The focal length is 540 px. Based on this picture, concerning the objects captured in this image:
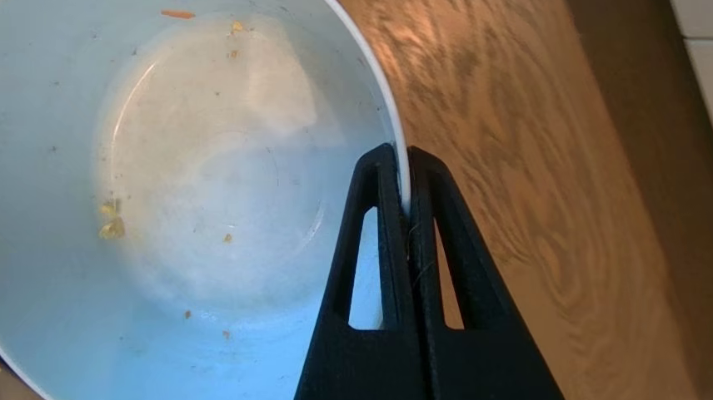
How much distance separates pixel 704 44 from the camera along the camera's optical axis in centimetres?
49.0

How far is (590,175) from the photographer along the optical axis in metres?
0.669

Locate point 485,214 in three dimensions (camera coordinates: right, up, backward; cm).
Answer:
(15.7, -1.7, -66.1)

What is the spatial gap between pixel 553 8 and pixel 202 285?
557 millimetres

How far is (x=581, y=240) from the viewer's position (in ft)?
2.306

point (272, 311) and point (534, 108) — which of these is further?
point (534, 108)

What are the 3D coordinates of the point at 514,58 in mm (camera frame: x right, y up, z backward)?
(180, 162, -609)

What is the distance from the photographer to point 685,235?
70.9 cm

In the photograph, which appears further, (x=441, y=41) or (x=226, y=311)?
(x=441, y=41)

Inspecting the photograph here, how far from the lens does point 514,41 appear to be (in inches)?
23.76

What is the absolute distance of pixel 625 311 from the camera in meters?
0.735

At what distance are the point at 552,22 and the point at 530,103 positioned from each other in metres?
0.094

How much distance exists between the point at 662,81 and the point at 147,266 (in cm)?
65.9

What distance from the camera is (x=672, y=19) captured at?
616mm

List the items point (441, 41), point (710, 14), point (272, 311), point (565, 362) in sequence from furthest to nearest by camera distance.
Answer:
1. point (565, 362)
2. point (441, 41)
3. point (710, 14)
4. point (272, 311)

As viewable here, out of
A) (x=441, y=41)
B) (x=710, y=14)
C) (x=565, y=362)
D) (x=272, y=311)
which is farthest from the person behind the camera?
(x=565, y=362)

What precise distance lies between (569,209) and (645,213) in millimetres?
106

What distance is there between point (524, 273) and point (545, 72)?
0.839 ft

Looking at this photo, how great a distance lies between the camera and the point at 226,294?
17.6 centimetres

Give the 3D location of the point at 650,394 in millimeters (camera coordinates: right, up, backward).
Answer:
(429, -284, -787)

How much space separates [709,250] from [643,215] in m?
0.117

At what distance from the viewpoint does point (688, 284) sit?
2.405 feet

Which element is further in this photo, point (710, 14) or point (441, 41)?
point (441, 41)
